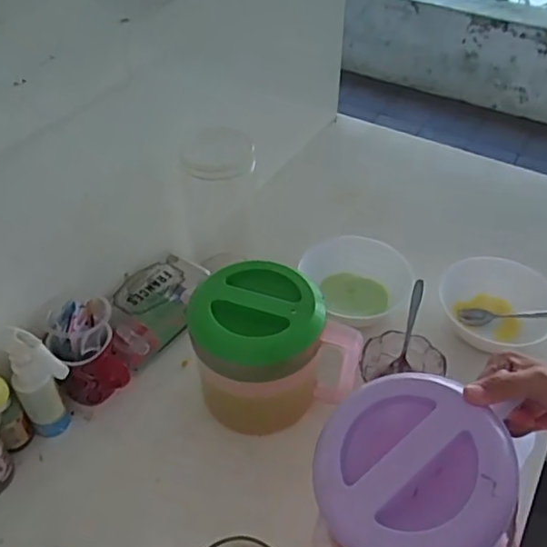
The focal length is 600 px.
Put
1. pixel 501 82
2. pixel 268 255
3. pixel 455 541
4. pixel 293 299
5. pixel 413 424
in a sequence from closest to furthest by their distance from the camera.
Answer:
pixel 455 541 → pixel 413 424 → pixel 293 299 → pixel 268 255 → pixel 501 82

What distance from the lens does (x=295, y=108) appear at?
110.5cm

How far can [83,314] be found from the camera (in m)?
0.648

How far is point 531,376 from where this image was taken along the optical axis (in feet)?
1.308

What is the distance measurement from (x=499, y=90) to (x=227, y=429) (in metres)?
2.162

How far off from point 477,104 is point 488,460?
2.371 metres

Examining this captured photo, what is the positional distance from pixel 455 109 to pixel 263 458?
2.211 metres

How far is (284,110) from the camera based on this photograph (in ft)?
3.606

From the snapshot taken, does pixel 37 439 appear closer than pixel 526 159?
Yes

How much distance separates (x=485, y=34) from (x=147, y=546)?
92.54 inches

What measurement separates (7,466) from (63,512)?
7.5 centimetres

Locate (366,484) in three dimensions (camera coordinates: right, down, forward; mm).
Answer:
(59, 133, 386)

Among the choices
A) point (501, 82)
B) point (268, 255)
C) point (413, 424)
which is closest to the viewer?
point (413, 424)

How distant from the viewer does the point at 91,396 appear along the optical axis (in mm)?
686

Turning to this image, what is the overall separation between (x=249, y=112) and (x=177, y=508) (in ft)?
2.373

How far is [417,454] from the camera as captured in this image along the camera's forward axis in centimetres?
38.6

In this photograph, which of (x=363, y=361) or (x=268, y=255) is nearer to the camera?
(x=363, y=361)

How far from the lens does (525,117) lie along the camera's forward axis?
2.439m

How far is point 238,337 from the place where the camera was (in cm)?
57.3

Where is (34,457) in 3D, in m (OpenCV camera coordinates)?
(-0.254, 0.194, 0.645)

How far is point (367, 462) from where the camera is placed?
1.298ft

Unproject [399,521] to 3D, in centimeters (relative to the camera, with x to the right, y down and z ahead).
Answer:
(7.6, 14.9, 36.8)

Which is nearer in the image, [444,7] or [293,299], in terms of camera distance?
[293,299]
